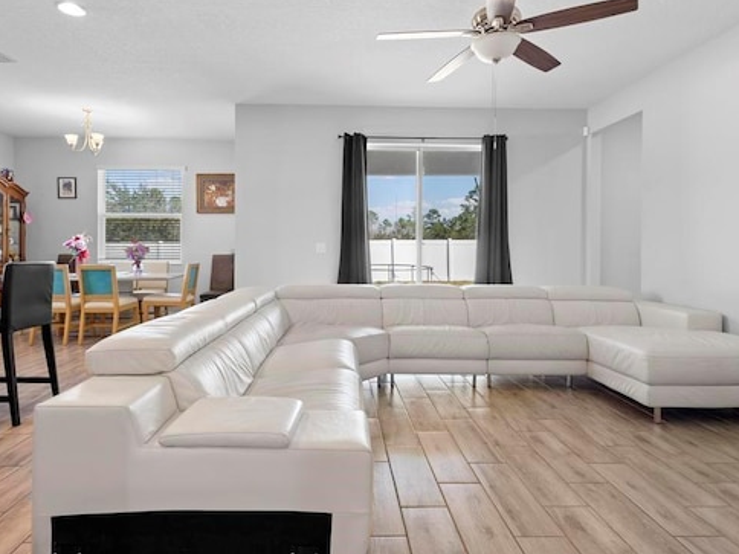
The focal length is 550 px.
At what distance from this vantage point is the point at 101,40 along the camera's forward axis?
4063 mm

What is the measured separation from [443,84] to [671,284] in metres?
2.71

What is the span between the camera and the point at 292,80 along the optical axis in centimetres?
506

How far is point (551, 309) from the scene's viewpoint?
4.75 meters

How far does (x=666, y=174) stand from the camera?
4836 mm

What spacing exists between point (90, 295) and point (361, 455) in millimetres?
5422

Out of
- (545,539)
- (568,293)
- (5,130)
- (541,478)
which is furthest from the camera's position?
(5,130)

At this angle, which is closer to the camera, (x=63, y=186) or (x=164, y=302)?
(x=164, y=302)

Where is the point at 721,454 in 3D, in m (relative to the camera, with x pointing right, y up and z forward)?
(1.81, -0.91, 2.91)

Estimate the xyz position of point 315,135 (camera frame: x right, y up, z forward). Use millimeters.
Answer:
(-601, 1566, 5999)

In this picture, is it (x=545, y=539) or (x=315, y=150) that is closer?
(x=545, y=539)

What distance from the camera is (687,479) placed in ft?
8.38

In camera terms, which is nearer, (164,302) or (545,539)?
(545,539)

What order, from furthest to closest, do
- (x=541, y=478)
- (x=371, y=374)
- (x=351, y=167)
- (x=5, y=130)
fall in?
(x=5, y=130) → (x=351, y=167) → (x=371, y=374) → (x=541, y=478)

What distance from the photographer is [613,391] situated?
13.9ft

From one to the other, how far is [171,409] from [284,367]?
1187mm

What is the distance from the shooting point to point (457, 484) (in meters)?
2.44

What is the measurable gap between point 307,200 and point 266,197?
17.8 inches

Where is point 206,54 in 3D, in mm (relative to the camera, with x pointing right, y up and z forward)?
(-1322, 1810, 4378)

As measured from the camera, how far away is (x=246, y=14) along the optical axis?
3629 millimetres

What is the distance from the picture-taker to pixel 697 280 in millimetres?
4467

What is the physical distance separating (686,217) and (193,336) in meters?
4.17

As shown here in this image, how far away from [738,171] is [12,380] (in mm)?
5011
